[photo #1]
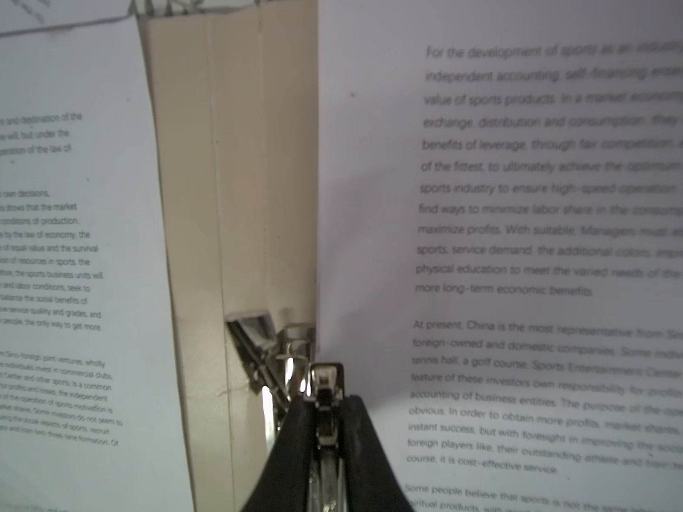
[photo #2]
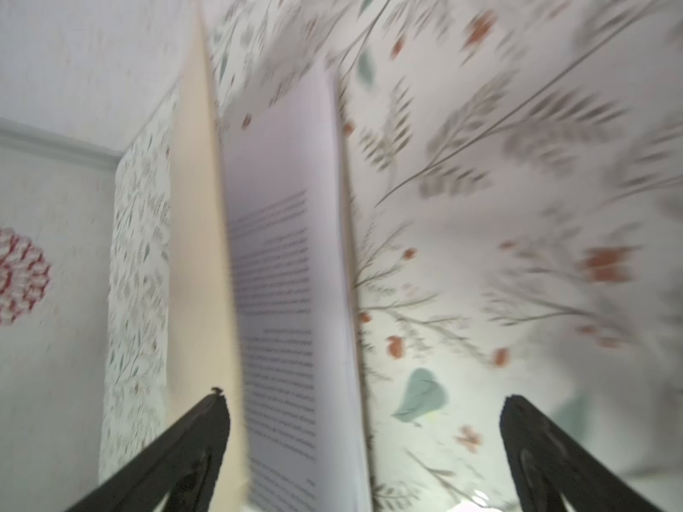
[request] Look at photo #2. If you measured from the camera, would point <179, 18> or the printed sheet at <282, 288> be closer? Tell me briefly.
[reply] It's the printed sheet at <282, 288>.
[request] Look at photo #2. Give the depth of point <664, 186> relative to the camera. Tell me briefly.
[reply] Roughly 3.3 in.
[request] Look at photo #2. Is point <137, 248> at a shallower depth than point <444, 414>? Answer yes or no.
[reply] no
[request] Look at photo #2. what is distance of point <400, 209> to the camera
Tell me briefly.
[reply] 6.1 in, roughly.
